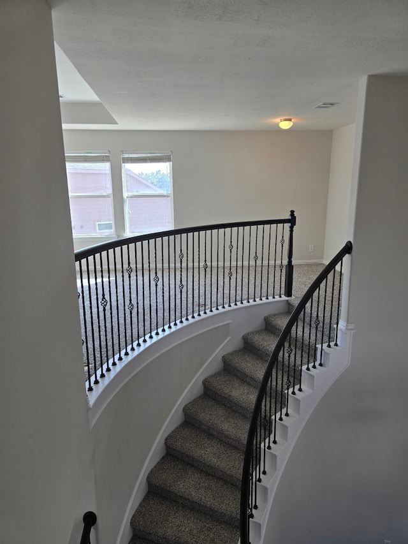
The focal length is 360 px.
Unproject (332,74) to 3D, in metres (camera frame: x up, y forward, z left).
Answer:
(1.52, 2.80, -0.99)

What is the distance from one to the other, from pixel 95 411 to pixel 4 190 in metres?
1.68

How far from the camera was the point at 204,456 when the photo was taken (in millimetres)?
3465

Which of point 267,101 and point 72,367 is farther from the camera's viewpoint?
point 267,101

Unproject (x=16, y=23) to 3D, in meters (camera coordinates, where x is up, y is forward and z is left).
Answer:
(0.88, 1.28, 0.66)

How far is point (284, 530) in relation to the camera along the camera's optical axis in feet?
10.8

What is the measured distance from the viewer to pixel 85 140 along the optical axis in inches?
220

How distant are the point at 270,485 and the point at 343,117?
13.9 feet

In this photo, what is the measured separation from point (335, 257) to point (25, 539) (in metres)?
2.80

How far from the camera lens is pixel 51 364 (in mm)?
1565

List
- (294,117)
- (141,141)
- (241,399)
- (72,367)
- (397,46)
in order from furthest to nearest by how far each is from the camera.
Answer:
(141,141) > (294,117) > (241,399) > (397,46) > (72,367)

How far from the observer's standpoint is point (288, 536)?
3.34 metres

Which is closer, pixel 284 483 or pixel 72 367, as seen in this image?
pixel 72 367

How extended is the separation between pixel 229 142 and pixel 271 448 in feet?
14.6

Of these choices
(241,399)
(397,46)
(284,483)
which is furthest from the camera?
(241,399)

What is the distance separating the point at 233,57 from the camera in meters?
2.36

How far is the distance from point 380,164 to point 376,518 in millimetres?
3529

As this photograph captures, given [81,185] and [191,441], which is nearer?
[191,441]

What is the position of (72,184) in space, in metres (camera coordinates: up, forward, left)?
(1.38, 5.73, 2.09)

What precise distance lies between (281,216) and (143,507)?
4.55 m

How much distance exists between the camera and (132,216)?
5.94 metres

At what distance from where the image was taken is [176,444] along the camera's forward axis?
11.8 feet

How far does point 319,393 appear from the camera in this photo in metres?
3.30
